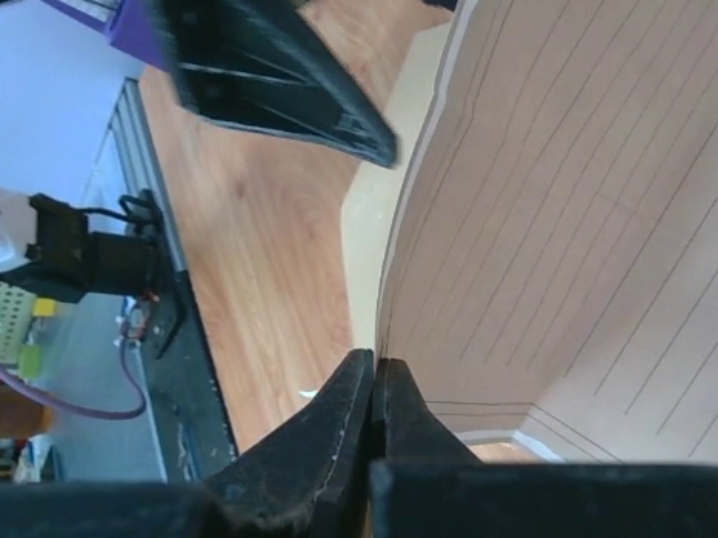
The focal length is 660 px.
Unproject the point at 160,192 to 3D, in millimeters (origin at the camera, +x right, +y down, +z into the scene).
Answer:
(-213, -82, 734)

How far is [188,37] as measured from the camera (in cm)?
22.5

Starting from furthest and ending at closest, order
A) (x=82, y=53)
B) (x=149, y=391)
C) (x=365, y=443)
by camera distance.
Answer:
(x=82, y=53) > (x=149, y=391) > (x=365, y=443)

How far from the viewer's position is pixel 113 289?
67.4 centimetres

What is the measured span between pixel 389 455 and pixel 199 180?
598 mm

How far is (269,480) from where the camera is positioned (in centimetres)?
7.9

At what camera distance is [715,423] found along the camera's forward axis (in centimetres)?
23.0

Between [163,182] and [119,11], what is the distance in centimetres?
17.6

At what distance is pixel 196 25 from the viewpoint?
223 millimetres

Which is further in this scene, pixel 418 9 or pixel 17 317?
pixel 17 317

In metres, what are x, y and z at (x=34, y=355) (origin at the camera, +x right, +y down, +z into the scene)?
(-0.520, 0.141, 1.091)

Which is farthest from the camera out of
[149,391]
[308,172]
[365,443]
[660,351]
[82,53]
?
[82,53]

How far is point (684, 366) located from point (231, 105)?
0.641 ft

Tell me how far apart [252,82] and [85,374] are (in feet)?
2.434

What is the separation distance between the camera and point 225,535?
0.137 feet

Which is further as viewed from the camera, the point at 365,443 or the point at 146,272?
the point at 146,272

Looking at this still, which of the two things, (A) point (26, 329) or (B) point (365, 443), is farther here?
(A) point (26, 329)

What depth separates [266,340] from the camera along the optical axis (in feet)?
1.663

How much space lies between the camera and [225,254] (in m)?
0.586

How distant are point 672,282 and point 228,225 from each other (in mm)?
414

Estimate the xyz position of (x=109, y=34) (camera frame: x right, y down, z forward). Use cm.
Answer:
(-25.9, -24.5, 71.4)

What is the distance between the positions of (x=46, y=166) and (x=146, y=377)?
1.349 ft

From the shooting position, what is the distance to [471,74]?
0.502 feet
